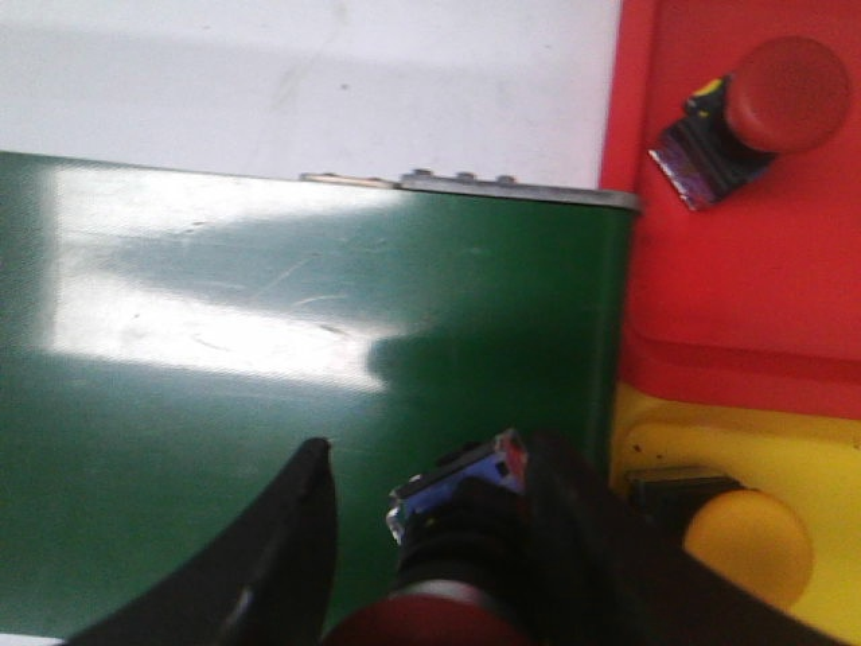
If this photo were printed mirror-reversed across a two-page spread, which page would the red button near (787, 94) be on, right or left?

left

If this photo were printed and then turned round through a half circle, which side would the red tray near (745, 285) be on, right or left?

left

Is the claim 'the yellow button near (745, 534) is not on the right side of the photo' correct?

no

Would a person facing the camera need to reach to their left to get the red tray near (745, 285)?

yes

